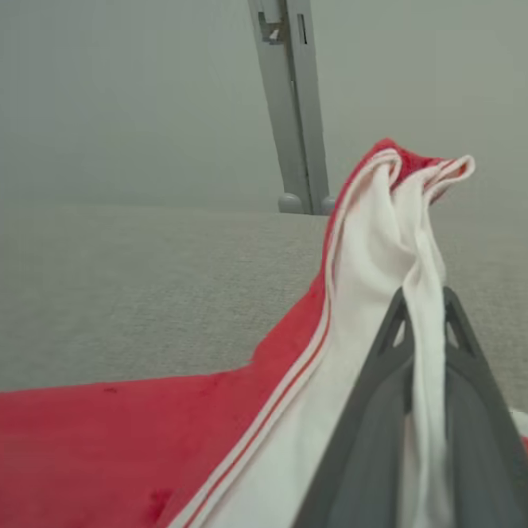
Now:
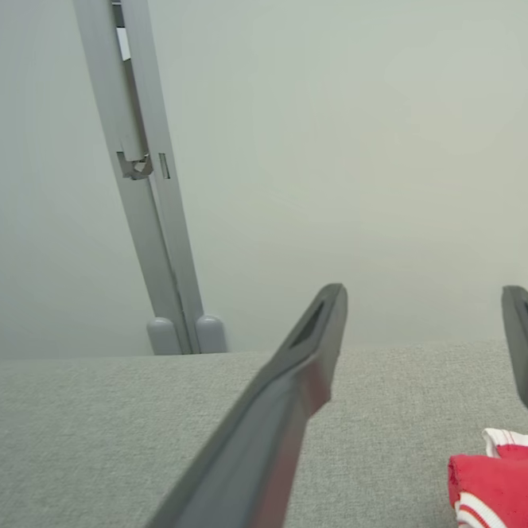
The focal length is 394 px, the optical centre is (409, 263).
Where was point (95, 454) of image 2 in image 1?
[273, 278]
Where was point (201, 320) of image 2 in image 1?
[326, 200]
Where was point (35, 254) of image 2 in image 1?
[180, 120]
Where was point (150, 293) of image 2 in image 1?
[280, 168]
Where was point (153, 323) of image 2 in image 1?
[283, 198]
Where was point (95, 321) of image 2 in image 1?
[231, 192]
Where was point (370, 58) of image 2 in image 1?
out of view
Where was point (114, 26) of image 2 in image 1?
out of view
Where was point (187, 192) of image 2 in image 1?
[320, 59]
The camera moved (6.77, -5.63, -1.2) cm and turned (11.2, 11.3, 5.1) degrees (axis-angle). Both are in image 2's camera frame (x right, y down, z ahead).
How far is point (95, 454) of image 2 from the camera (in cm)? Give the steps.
Same point in image 1: (273, 278)
Lens distortion: too large to triangulate
Depth by eye ≈ 25.7 cm
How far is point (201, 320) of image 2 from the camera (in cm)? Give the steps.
Same point in image 1: (326, 200)
Lens distortion: small
Corrected for the turn = (326, 200) rotated by (-11.2, -11.3, -5.1) degrees = (239, 288)
Shift in x = 239 − 201 = 38 px
Pixels from centre = 239 − 409 = -170 px
Depth = (focal length × move right − pixels from centre × move ahead) ÷ shift = (394 × 6.77 − (-170) × (-1.2)) ÷ 38 = (2667.38 − 204) ÷ 38 = 2463.38 ÷ 38 = 64.8 cm
